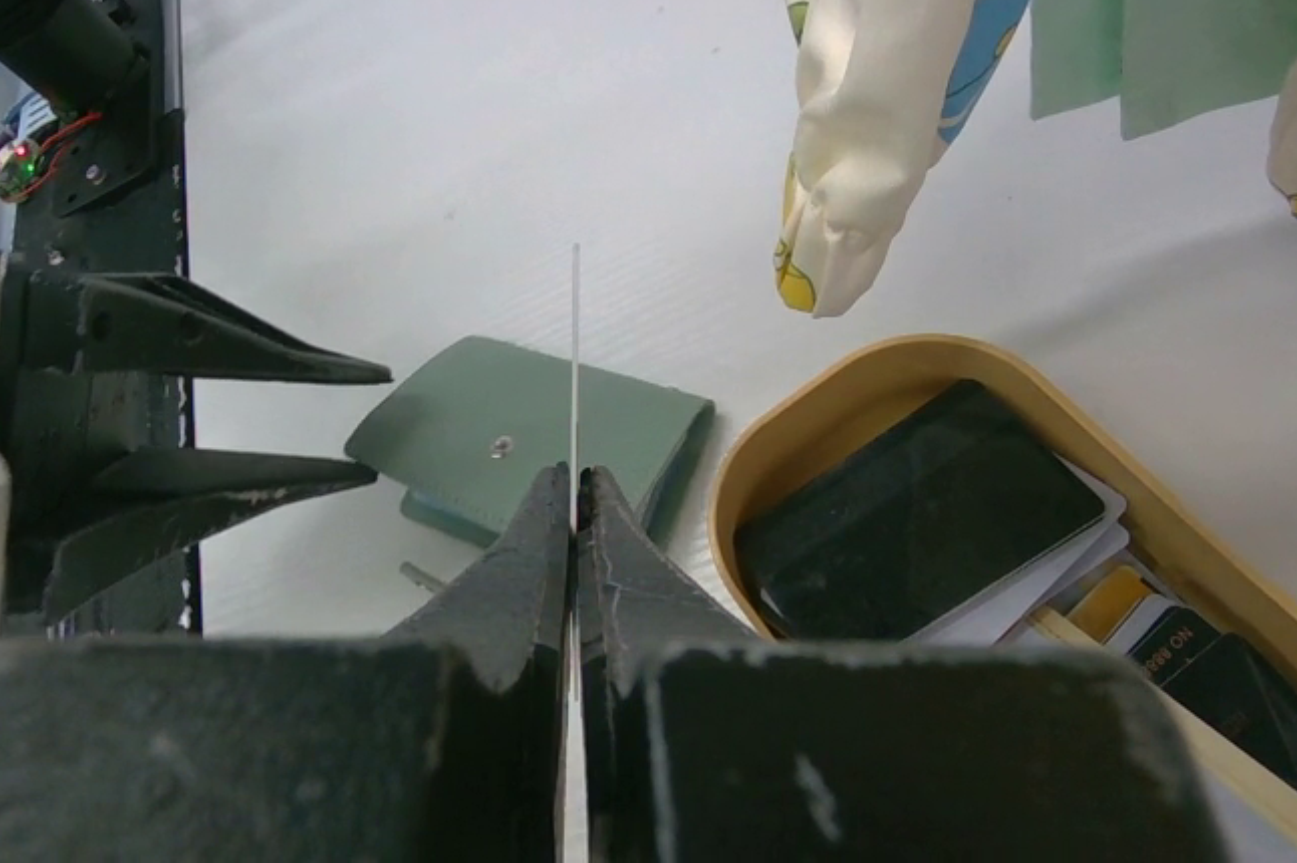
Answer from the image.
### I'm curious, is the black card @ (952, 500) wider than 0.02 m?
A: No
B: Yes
B

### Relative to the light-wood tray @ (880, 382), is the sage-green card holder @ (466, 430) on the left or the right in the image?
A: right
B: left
B

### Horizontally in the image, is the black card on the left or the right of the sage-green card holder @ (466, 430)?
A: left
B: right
B

